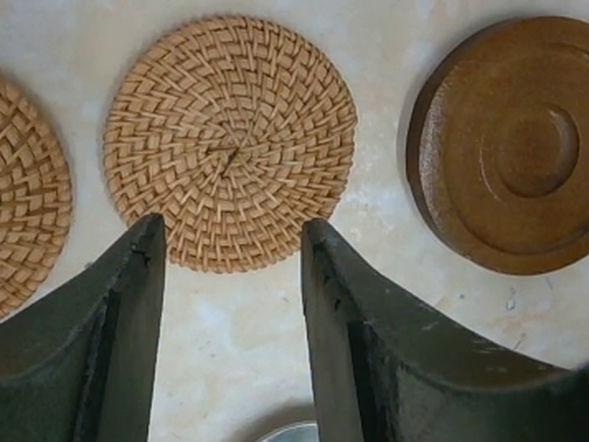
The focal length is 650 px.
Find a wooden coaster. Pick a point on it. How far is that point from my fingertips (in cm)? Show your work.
Where the fingertips would meet: pixel (233, 235), depth ≈ 14.9 cm
Wooden coaster: pixel (530, 134), depth ≈ 26.9 cm
Ahead = object depth - fingertip depth = 26.9 - 14.9 = 12.0 cm
Right of the fingertips ≈ 12.5 cm
Down from the fingertips ≈ -2.7 cm
Distance = sqrt(ahead^2 + right^2 + down^2) = sqrt(12.0^2 + 12.5^2 + (-2.7)^2) = 17.5 cm
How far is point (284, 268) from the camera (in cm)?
26.5
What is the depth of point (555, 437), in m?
0.04
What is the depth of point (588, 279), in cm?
29.4
